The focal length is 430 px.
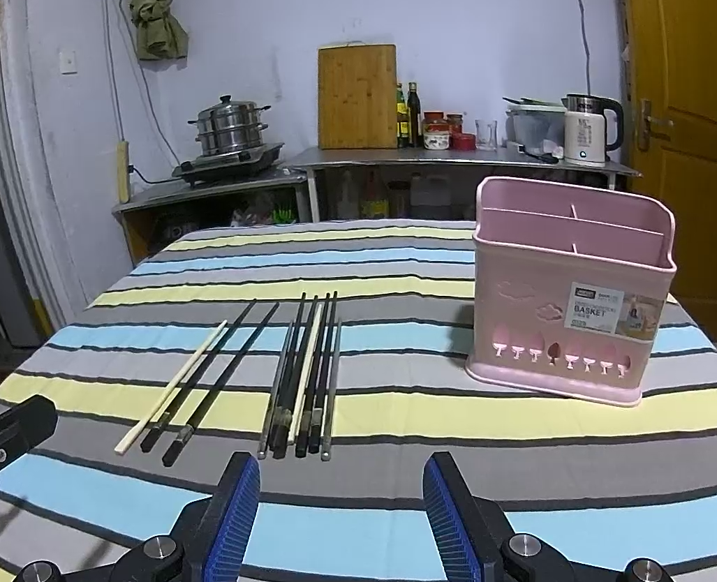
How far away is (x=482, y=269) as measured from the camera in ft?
0.95

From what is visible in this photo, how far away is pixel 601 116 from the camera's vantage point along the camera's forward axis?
1.14 meters

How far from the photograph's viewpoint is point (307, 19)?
4.950 feet

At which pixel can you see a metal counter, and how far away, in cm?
(453,160), 127.5 cm

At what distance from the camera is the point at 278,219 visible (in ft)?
4.65

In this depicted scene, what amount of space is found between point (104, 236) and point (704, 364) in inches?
64.73

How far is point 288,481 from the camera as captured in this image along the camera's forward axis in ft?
0.78

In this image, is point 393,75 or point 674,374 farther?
point 393,75

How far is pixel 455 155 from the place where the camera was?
1383 mm

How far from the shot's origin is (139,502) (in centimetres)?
22.3

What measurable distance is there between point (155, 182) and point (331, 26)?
3.169 ft

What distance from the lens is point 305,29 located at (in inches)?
60.24

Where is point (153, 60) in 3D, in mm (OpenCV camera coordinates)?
(-874, -1062, 1553)

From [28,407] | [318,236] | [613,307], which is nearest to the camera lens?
[28,407]

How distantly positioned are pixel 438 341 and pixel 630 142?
141.0 cm

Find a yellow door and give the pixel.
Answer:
[690,98]

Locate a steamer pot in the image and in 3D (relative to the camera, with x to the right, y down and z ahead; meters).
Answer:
(233, 129), at (-0.435, -0.592, 1.424)

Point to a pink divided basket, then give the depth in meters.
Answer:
(572,300), 0.265 meters

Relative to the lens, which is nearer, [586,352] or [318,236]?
[586,352]

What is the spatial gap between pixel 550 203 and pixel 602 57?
1674 mm

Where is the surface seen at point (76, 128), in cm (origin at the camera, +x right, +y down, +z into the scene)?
(-93.5, -59.7, 116.0)
